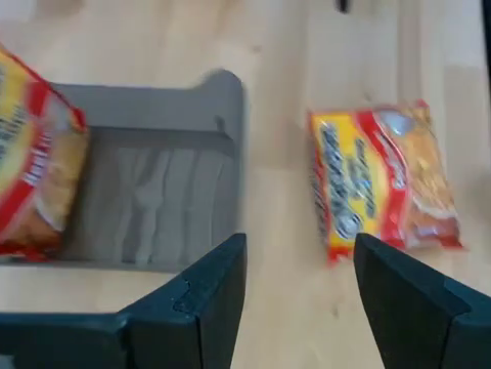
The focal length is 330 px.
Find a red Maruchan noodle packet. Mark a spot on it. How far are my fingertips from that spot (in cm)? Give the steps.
Where the fingertips would meet: pixel (299, 246), depth ~ 11.0 cm
Red Maruchan noodle packet: pixel (12, 129), depth ~ 21.4 cm
Ahead = object depth - fingertip depth = 21.4 - 11.0 = 10.4 cm
Right of the fingertips ~ -17.7 cm
Down from the fingertips ~ -5.7 cm
Straight-line distance = sqrt(ahead**2 + right**2 + down**2) = sqrt(10.4**2 + (-17.7)**2 + (-5.7)**2) = 21.3 cm
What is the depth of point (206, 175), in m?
0.292
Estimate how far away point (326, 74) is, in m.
0.328
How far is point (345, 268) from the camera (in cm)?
27.3
